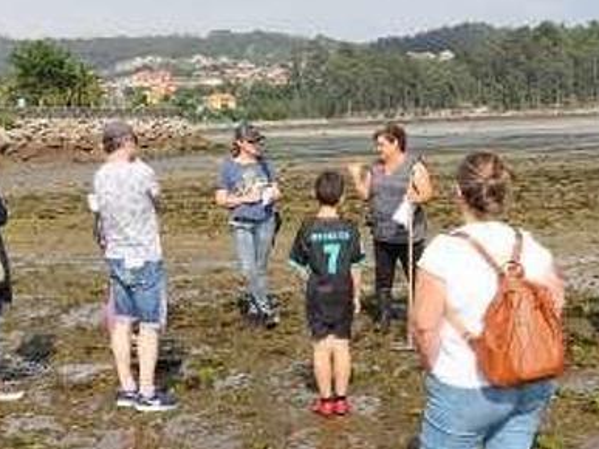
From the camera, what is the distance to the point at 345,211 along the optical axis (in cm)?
2602

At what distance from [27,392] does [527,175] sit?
2902 centimetres

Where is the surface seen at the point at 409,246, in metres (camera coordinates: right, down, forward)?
(1.02, 0.21, 10.83)

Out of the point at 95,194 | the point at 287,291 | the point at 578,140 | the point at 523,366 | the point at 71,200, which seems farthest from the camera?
the point at 578,140

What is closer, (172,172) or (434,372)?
(434,372)

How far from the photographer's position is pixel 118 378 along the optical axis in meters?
9.97

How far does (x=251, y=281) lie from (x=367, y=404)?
3452 millimetres

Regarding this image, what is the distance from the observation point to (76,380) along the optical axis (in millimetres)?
10449

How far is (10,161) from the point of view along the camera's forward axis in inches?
2207

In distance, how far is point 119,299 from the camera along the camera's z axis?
8.87m

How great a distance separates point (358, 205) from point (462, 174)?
21806 millimetres

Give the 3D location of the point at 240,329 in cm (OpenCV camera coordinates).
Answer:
(-64, 113, 1254)

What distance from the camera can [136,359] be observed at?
10930 mm

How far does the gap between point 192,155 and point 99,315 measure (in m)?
50.6

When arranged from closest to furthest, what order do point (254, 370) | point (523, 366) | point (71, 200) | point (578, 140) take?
1. point (523, 366)
2. point (254, 370)
3. point (71, 200)
4. point (578, 140)

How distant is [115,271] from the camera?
28.7 ft

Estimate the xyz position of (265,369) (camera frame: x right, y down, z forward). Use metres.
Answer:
(-0.31, 1.33, 10.66)

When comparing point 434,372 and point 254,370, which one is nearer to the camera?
point 434,372

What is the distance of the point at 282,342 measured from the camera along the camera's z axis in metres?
11.8

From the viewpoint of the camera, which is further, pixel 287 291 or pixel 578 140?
pixel 578 140

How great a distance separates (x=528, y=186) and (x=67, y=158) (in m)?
31.7

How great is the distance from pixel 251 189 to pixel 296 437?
386 cm

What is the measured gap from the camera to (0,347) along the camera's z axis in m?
12.0
